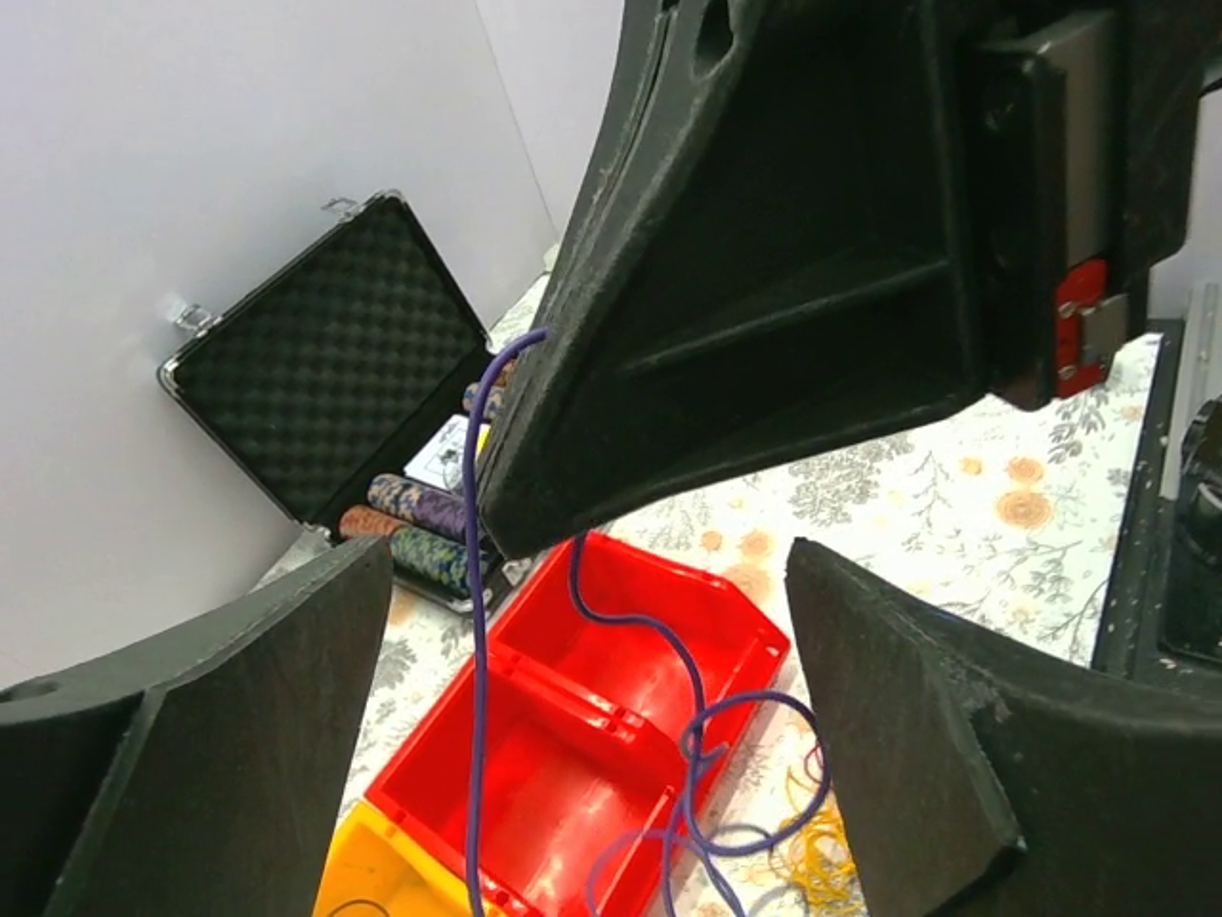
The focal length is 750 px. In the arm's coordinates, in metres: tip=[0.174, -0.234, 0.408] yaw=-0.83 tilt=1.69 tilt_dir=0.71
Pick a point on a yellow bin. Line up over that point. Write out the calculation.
Yellow bin: pixel (379, 874)
Where the gripper would land: (589, 556)
Gap right in the picture ~ -0.242 m
Gap up in the picture ~ 0.069 m (as if seen from straight overhead; perspective puts the point's pixel below the landing spot)
Picture right, in the arm's axes = (cos(yaw), sin(yaw)) = (cos(-0.83), sin(-0.83)) = (0.675, -0.738)
Picture up, in the arm's axes = (-sin(yaw), cos(yaw)) = (0.738, 0.675)
Move = gap right * picture right + gap up * picture up = -0.242 * (0.675, -0.738) + 0.069 * (0.738, 0.675) = (-0.112, 0.225) m
Target = tip + move = (0.174, -0.234) + (-0.112, 0.225) = (0.062, -0.009) m
Distance to move = sqrt((-0.112)**2 + 0.225**2) = 0.251 m
Already lined up (within 0.02 m)? 0.251 >= 0.02, so no
